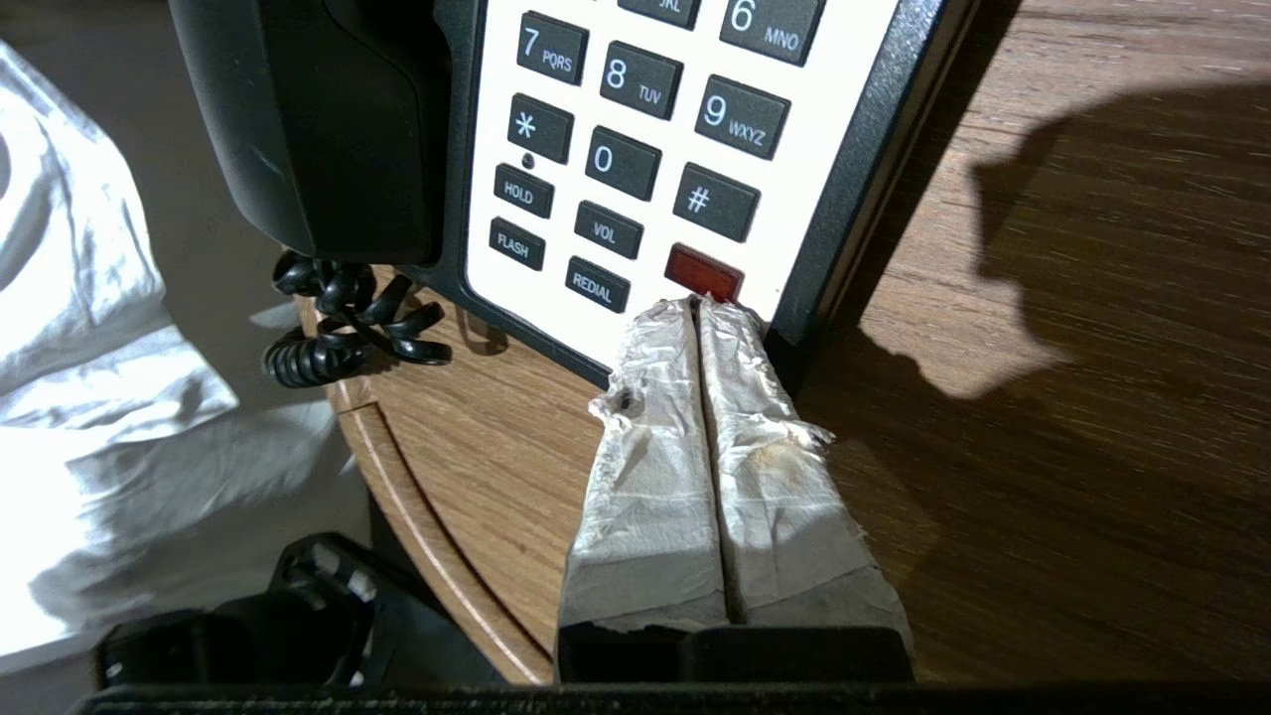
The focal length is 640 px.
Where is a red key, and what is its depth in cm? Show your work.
Pixel: (703, 273)
Edge pixels: (669, 259), (739, 291)
Apparent size = sqrt((739 - 669)**2 + (291 - 259)**2) = 77 px
Actual size ~ 1.4 cm
Depth = focal length * actual size / apparent size = 640 * 1.4 / 77 = 11.6 cm
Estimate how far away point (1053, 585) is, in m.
0.134
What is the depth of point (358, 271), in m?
0.161
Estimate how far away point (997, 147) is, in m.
0.114
